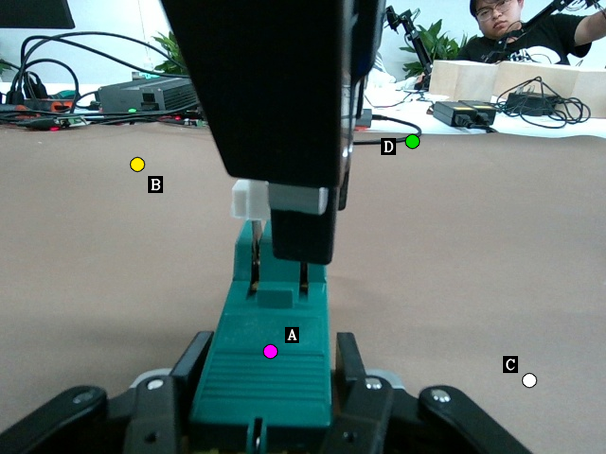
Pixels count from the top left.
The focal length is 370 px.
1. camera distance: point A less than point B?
yes
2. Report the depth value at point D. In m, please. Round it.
0.53 meters
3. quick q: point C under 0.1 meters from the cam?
no
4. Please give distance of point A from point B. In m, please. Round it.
0.37 meters
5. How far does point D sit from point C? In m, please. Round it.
0.43 meters
